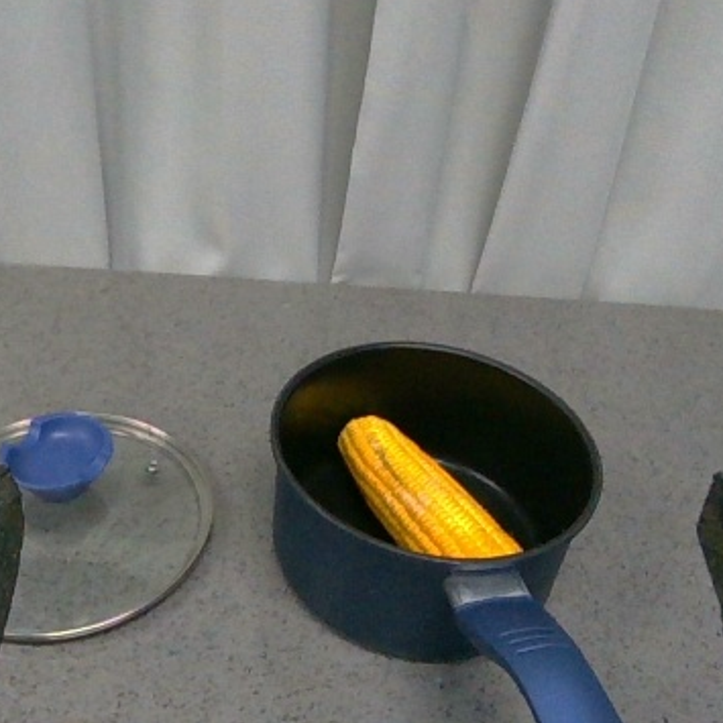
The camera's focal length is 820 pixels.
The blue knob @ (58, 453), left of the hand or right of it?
Left

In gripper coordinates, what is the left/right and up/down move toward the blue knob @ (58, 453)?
13.2 cm left, 20.7 cm down

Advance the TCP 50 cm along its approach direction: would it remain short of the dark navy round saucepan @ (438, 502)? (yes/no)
No

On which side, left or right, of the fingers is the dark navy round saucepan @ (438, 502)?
Right

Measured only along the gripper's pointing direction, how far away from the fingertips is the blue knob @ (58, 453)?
28.4 cm

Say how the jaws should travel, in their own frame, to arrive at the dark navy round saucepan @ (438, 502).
7.3 cm right, 20.9 cm down, 24.5 cm forward

